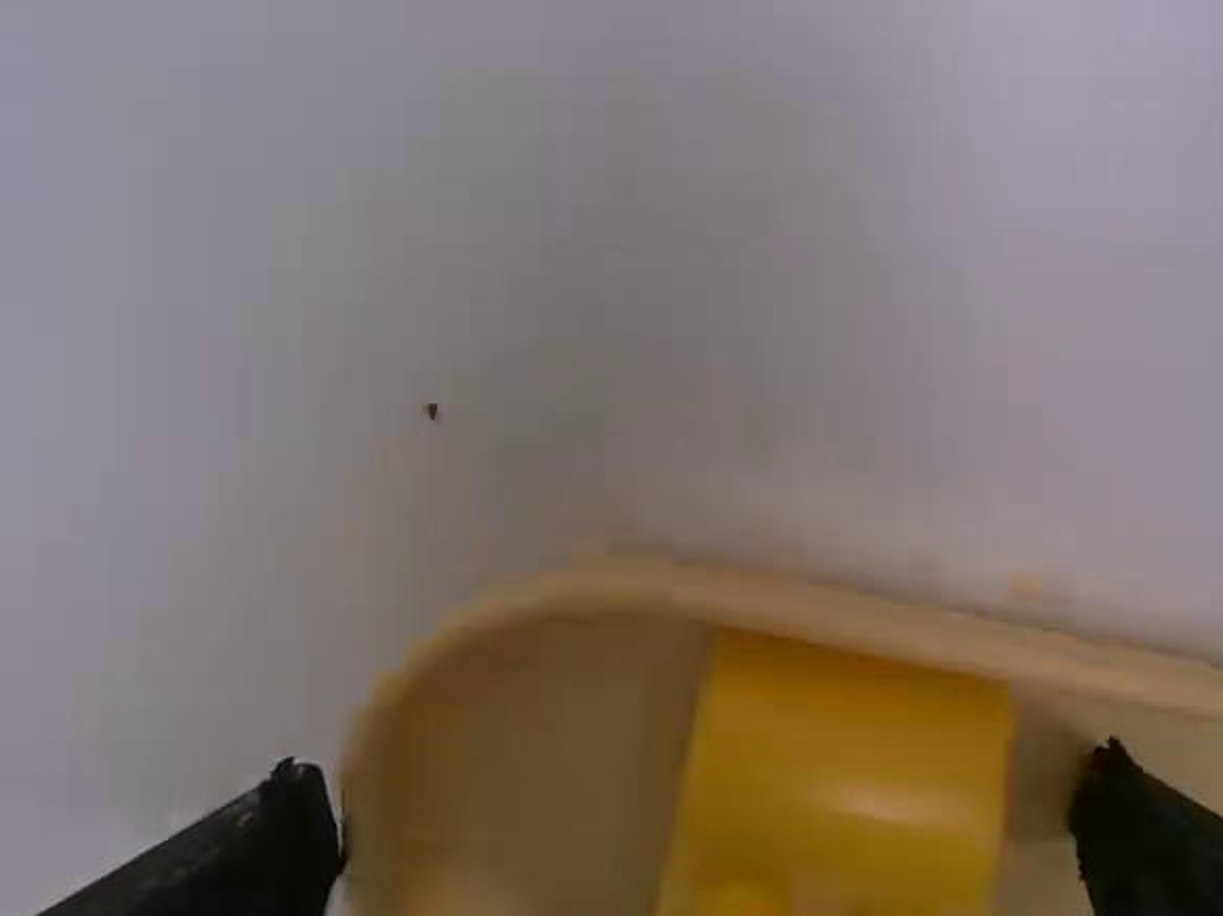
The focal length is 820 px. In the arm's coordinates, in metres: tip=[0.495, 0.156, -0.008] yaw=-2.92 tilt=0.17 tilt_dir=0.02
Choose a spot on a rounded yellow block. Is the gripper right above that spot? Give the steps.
Rounded yellow block: at (841, 780)
Going straight down, the gripper lands at: (694, 809)
Error right in the image ~ 0.016 m
Error up in the image ~ 0.015 m
Image right, in the arm's axes = (cos(yaw), sin(yaw)) = (cos(-2.92), sin(-2.92)) = (-0.976, -0.220)
Image up, in the arm's axes = (-sin(yaw), cos(yaw)) = (0.220, -0.976)
Move = error right * image right + error up * image up = 0.016 * (-0.976, -0.220) + 0.015 * (0.220, -0.976) = (-0.012, -0.018) m
New position = tip + move = (0.495, 0.156) + (-0.012, -0.018) = (0.483, 0.138) m
Length of the move = sqrt((-0.012)**2 + (-0.018)**2) = 0.022 m
Lined up (within 0.02 m)? 0.022 >= 0.02, so no
